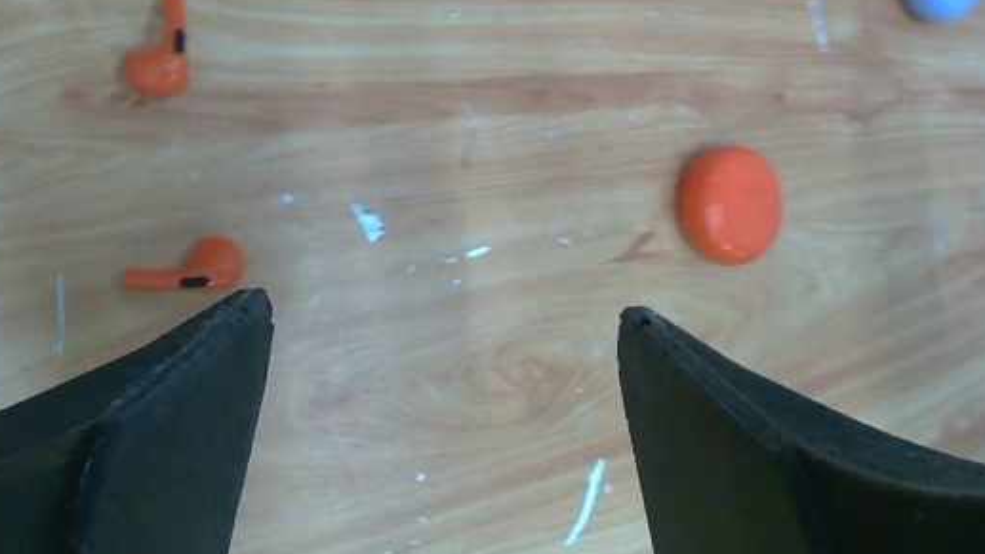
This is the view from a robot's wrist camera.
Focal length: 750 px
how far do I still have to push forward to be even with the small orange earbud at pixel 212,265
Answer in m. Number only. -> 0.042
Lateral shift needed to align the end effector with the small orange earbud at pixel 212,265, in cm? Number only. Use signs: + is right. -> -6.5
